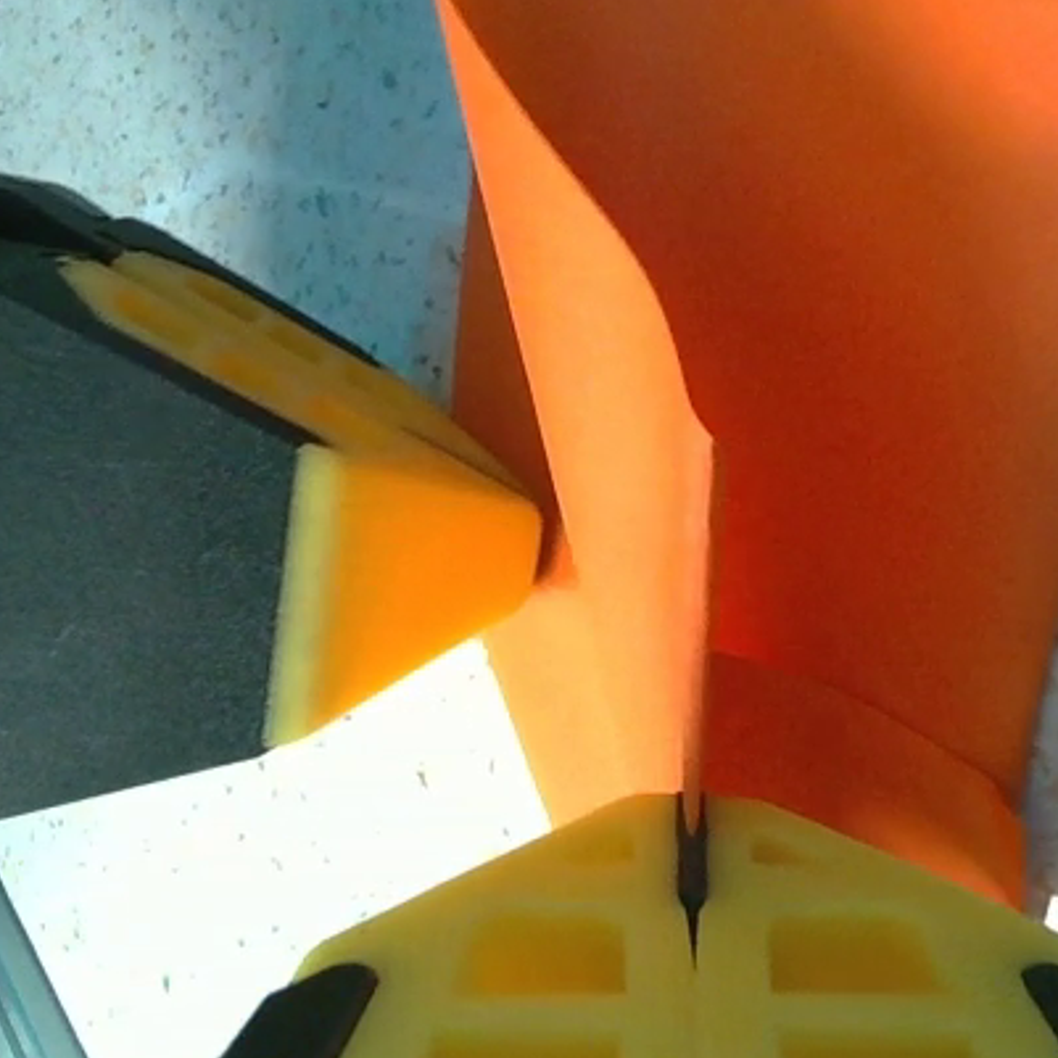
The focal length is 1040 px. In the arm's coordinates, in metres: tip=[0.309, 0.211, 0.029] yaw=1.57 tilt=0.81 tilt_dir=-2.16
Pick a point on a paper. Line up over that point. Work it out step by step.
Paper: at (890, 220)
Spot straight below the gripper: (815, 795)
Error right in the picture ≈ 0.006 m
Error up in the picture ≈ 0.059 m
Picture right, in the arm's axes = (cos(yaw), sin(yaw)) = (cos(1.57), sin(1.57)) = (0.001, 1.000)
Picture up, in the arm's axes = (-sin(yaw), cos(yaw)) = (-1.000, 0.001)
Move = error right × picture right + error up × picture up = 0.006 × (0.001, 1.000) + 0.059 × (-1.000, 0.001) = (-0.059, 0.006) m
New position = tip + move = (0.309, 0.211) + (-0.059, 0.006) = (0.250, 0.217) m
Distance to move = √((-0.059)² + 0.006²) = 0.059 m
Lined up before moving (within 0.02 m)? 0.059 ≥ 0.02, so no
